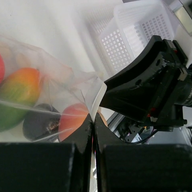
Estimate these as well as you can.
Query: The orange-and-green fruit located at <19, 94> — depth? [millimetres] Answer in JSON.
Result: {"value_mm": 275}
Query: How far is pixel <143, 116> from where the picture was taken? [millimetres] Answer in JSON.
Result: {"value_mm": 218}
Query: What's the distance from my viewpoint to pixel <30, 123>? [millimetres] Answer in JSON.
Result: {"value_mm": 283}
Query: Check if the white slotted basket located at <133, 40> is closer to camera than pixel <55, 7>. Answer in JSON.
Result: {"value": false}
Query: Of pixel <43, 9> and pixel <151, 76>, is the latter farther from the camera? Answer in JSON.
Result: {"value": false}
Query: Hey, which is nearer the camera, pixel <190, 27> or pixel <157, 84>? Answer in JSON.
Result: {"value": "pixel <190, 27>"}
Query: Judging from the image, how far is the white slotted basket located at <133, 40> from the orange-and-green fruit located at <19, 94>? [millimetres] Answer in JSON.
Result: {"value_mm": 470}
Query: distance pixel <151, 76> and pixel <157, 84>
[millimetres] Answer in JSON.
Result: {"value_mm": 15}
